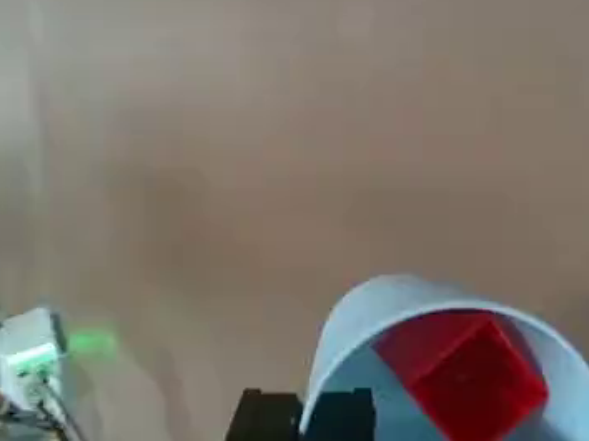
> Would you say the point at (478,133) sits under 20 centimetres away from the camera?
No.
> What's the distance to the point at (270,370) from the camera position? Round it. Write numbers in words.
Fifty-seven centimetres.
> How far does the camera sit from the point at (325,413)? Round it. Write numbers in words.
Fourteen centimetres.
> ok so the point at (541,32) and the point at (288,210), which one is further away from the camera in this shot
The point at (288,210).
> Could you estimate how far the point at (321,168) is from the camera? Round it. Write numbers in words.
Forty-seven centimetres.
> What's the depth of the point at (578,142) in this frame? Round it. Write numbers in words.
Twenty-nine centimetres.
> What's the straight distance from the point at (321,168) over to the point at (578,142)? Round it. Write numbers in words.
Twenty-one centimetres.
